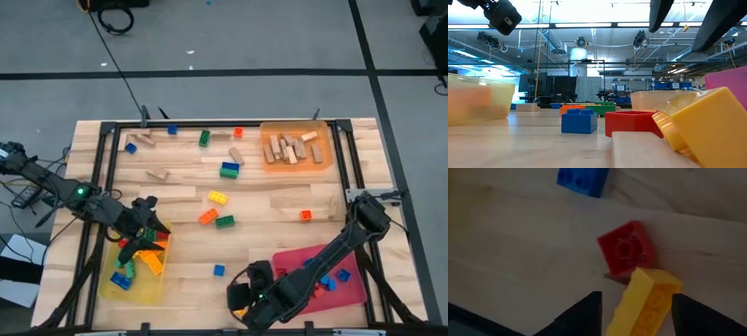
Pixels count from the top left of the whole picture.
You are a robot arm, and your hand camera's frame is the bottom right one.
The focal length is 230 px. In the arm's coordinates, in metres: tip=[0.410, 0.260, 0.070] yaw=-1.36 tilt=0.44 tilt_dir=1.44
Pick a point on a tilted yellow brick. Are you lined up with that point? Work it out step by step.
Tilted yellow brick: pixel (640, 311)
Going straight down, the gripper lands at: (672, 265)
Gap right in the image ≈ -0.013 m
Gap up in the image ≈ -0.025 m
Image right, in the arm's axes = (cos(yaw), sin(yaw)) = (cos(-1.36), sin(-1.36)) = (0.209, -0.978)
Image up, in the arm's axes = (-sin(yaw), cos(yaw)) = (0.978, 0.209)
Move = gap right × image right + gap up × image up = -0.013 × (0.209, -0.978) + (-0.025) × (0.978, 0.209) = (-0.027, 0.007) m
New position = tip + move = (0.410, 0.260) + (-0.027, 0.007) = (0.383, 0.267) m
Length of the move = √((-0.027)² + 0.007²) = 0.028 m
Lined up (within 0.02 m)? 0.028 ≥ 0.02, so no
